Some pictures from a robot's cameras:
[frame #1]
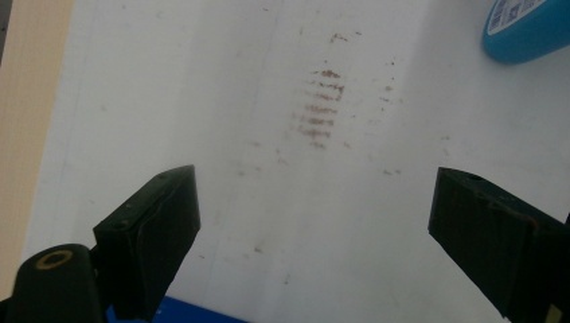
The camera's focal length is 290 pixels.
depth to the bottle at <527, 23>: 7.7 inches
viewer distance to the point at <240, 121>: 11.1 inches
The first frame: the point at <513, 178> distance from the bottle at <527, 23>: 5.2 inches
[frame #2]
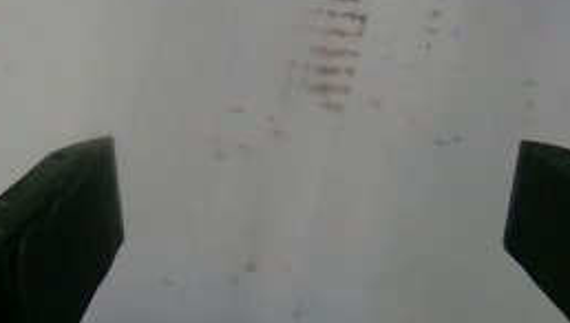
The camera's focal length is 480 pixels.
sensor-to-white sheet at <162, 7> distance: 11.7 inches
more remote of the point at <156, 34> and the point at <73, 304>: the point at <156, 34>
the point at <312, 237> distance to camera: 12.3 inches
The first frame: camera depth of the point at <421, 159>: 10.5 inches
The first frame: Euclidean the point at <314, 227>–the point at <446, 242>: 7.8 inches
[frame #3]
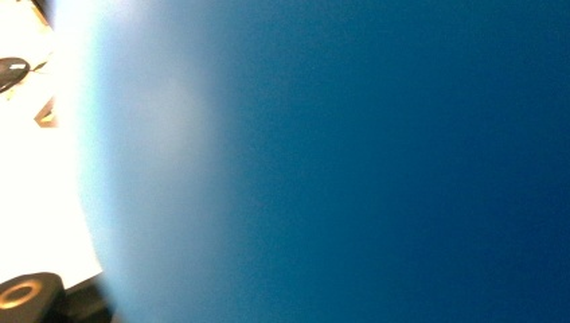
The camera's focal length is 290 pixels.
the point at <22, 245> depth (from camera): 10.8 inches
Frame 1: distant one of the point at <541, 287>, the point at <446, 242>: the point at <446, 242>
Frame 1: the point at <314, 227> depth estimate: 11.0 inches
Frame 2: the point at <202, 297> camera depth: 12.9 inches
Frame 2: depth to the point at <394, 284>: 12.3 inches
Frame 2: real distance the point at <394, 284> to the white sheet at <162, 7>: 9.0 inches
